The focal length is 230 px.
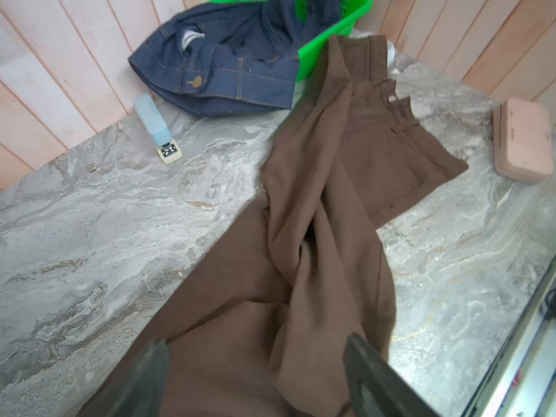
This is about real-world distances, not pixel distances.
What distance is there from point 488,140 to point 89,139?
77.8 cm

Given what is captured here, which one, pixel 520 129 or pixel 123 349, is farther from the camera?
pixel 520 129

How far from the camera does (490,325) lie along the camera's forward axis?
33.5 centimetres

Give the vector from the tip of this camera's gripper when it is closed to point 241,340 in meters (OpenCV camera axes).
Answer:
(-0.037, 0.104, 0.198)

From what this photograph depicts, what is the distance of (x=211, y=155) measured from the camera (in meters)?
0.440

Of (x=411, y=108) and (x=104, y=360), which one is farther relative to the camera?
(x=411, y=108)

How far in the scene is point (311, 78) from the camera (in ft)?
1.667

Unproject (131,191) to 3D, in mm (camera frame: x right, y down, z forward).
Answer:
(-265, -29, 396)

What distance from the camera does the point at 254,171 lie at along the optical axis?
1.405 feet

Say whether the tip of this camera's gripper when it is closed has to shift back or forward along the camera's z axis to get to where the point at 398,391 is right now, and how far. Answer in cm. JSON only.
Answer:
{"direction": "back", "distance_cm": 2.5}

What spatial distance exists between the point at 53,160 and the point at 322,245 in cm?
52.7

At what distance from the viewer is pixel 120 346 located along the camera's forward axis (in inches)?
11.43

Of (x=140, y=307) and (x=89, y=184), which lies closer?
(x=140, y=307)

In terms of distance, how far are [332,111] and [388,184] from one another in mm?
153

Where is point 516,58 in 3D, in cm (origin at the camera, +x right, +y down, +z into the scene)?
(49.3, -29.2, 55.1)

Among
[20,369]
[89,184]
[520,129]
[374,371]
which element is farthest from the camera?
[520,129]

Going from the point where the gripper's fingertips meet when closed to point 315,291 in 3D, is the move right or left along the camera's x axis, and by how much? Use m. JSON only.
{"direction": "right", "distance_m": 0.055}

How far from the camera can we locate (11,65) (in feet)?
1.098

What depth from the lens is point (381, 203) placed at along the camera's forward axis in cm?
40.3

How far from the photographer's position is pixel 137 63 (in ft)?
1.326

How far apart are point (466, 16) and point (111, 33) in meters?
0.735

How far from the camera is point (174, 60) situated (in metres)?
0.433

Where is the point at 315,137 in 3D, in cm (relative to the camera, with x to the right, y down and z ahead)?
(6.2, -11.4, 41.8)

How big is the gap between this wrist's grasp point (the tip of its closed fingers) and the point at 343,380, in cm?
22.7

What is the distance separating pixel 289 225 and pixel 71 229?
365 millimetres

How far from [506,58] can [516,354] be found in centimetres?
55.9

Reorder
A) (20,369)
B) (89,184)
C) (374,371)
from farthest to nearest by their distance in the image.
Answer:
1. (89,184)
2. (20,369)
3. (374,371)
